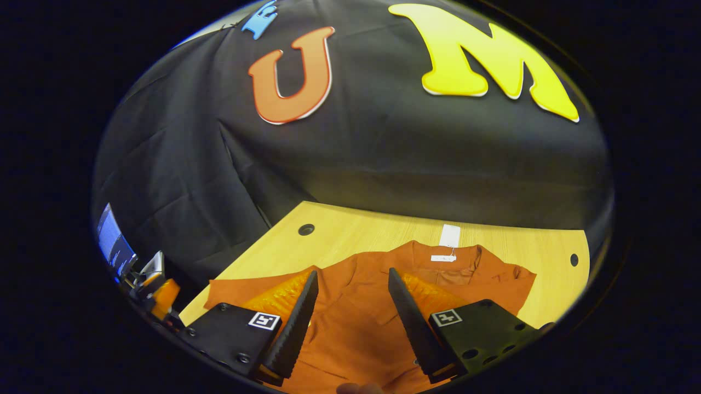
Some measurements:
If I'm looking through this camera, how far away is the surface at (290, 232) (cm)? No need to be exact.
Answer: 53cm
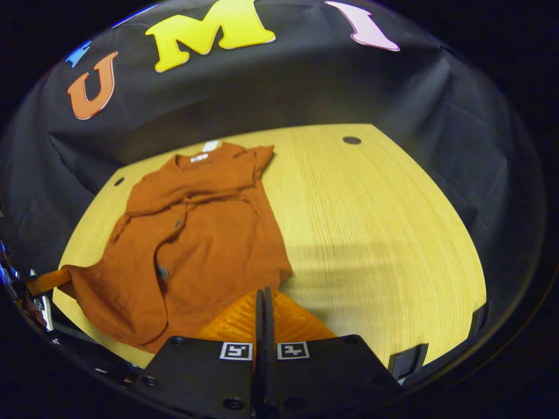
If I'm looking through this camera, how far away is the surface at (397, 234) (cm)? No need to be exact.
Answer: 26cm
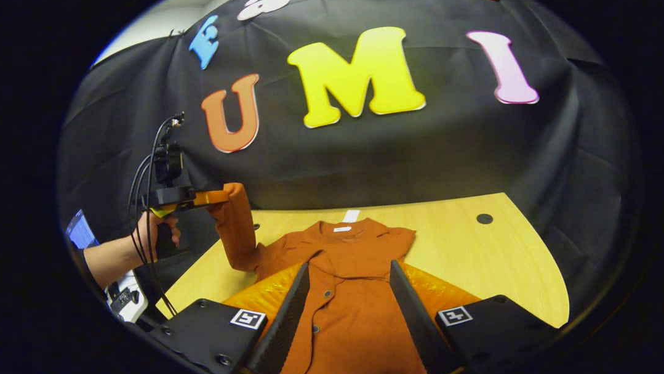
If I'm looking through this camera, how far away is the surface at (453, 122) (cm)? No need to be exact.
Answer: 45cm
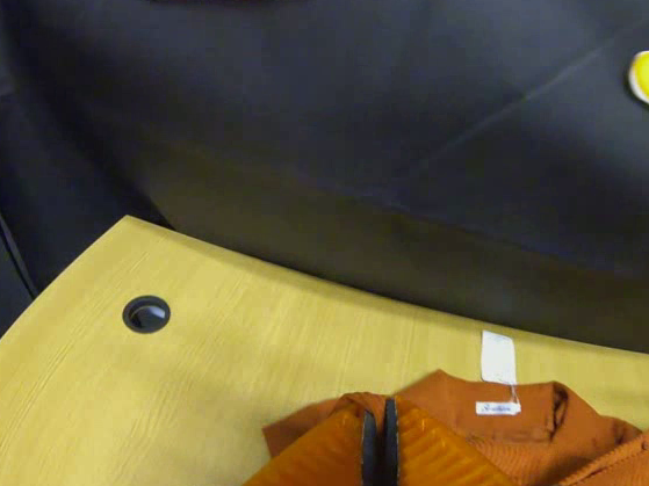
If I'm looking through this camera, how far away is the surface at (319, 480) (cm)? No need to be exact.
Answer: 8cm
